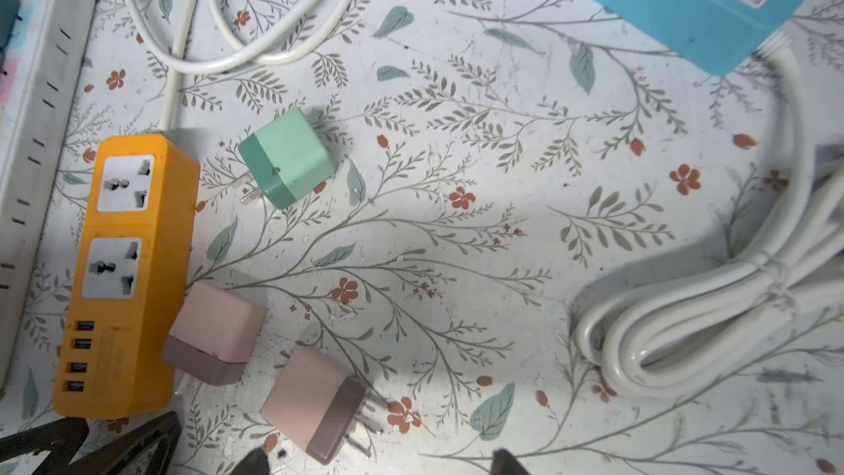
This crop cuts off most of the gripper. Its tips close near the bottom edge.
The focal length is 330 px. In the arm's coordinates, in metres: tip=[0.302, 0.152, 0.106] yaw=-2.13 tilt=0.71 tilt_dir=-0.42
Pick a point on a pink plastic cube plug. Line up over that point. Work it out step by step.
Pink plastic cube plug: pixel (313, 399)
Spot straight below the gripper: (403, 418)
Gap right in the image ≈ -0.045 m
Gap up in the image ≈ 0.010 m
Image right, in the arm's axes = (cos(yaw), sin(yaw)) = (cos(-2.13), sin(-2.13)) = (-0.531, -0.848)
Image up, in the arm's axes = (-sin(yaw), cos(yaw)) = (0.848, -0.531)
Move = gap right × image right + gap up × image up = -0.045 × (-0.531, -0.848) + 0.010 × (0.848, -0.531) = (0.032, 0.033) m
New position = tip + move = (0.302, 0.152) + (0.032, 0.033) = (0.334, 0.185) m
Length of the move = √(0.032² + 0.033²) = 0.046 m
Lined up already (within 0.02 m)? 0.046 ≥ 0.02, so no
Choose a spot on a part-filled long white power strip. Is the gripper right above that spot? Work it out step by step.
Part-filled long white power strip: pixel (42, 132)
Spot straight below the gripper: (403, 418)
Gap right in the image ≈ -0.258 m
Gap up in the image ≈ 0.176 m
Image right, in the arm's axes = (cos(yaw), sin(yaw)) = (cos(-2.13), sin(-2.13)) = (-0.531, -0.848)
Image up, in the arm's axes = (-sin(yaw), cos(yaw)) = (0.848, -0.531)
Move = gap right × image right + gap up × image up = -0.258 × (-0.531, -0.848) + 0.176 × (0.848, -0.531) = (0.286, 0.125) m
New position = tip + move = (0.302, 0.152) + (0.286, 0.125) = (0.588, 0.277) m
Length of the move = √(0.286² + 0.125²) = 0.312 m
Lined up (within 0.02 m)? 0.312 ≥ 0.02, so no
